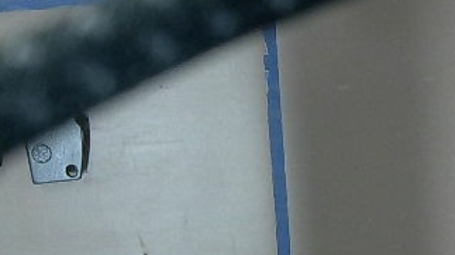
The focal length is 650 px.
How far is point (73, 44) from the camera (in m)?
0.11
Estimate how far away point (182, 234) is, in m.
0.49
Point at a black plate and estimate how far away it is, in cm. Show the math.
Pixel: (59, 158)
Endpoints: (26, 155), (89, 146)
Apparent size = sqrt((89 - 26)**2 + (155 - 146)**2) = 64 px
Actual size ~ 4.4 cm
Depth = focal length * actual size / apparent size = 650 * 4.4 / 64 = 44.7 cm
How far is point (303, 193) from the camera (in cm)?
48.7
